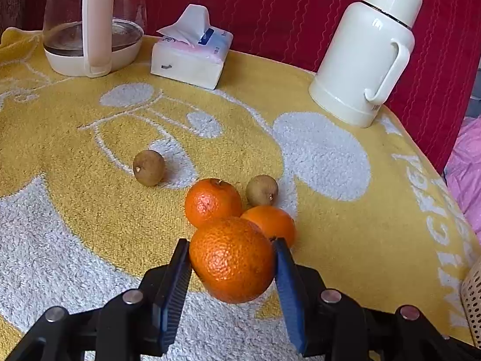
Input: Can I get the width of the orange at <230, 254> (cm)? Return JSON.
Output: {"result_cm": 3.1}
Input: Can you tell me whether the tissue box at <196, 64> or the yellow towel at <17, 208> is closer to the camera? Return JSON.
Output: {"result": "yellow towel"}
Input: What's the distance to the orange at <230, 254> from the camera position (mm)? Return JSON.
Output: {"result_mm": 98}
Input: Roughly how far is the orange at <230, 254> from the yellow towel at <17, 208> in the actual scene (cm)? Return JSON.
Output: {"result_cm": 16.7}
